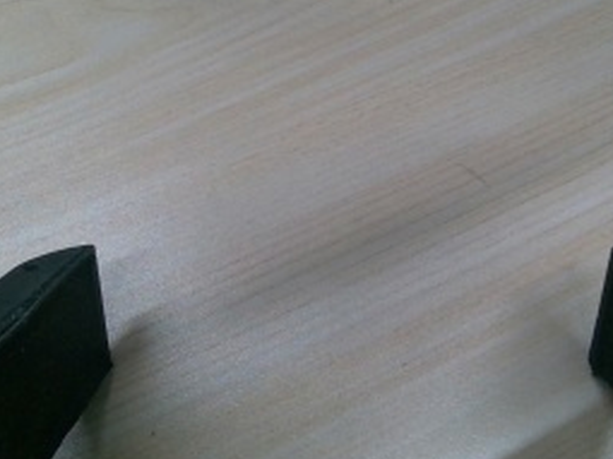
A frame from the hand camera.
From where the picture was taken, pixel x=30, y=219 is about 0.112 m away.
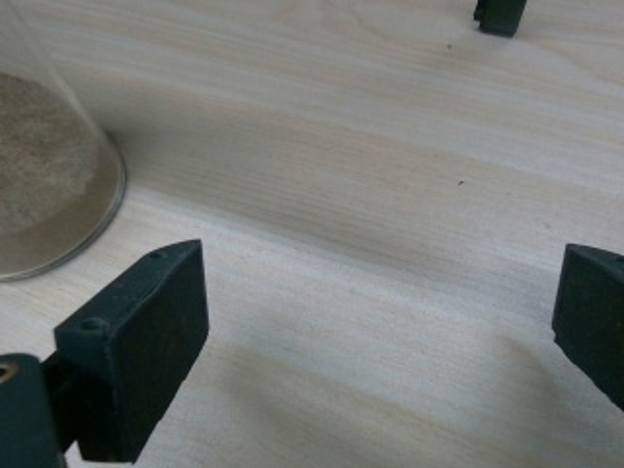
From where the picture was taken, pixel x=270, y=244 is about 0.127 m away.
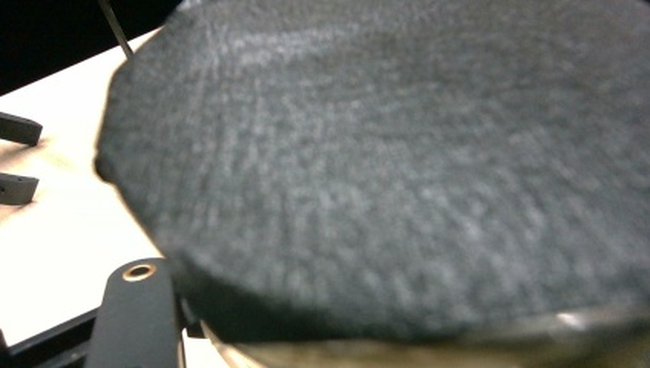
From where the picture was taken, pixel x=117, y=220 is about 0.242 m away.
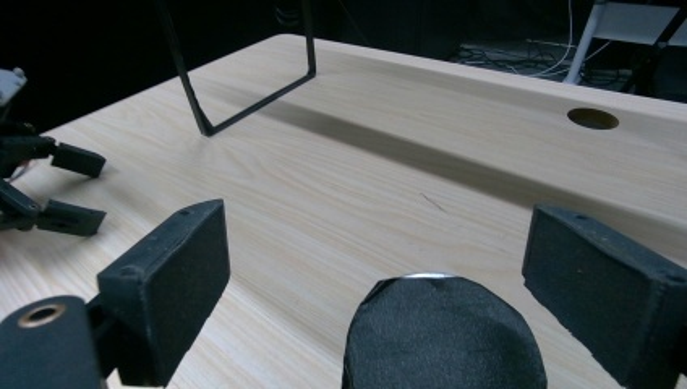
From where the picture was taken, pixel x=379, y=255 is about 0.261 m away.
